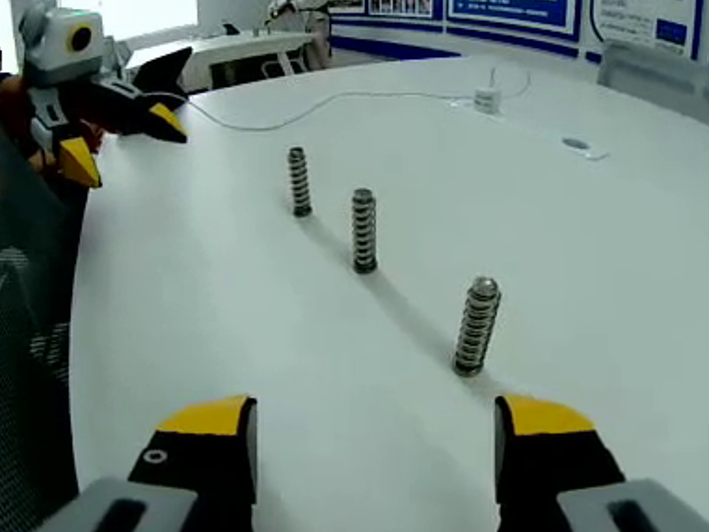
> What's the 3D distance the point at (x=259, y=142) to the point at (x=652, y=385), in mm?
Somewhere around 497 millimeters.
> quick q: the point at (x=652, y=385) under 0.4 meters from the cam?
Yes
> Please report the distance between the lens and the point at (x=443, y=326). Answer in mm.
The point at (x=443, y=326) sits about 227 millimeters away.
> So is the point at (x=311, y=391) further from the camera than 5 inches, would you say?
Yes
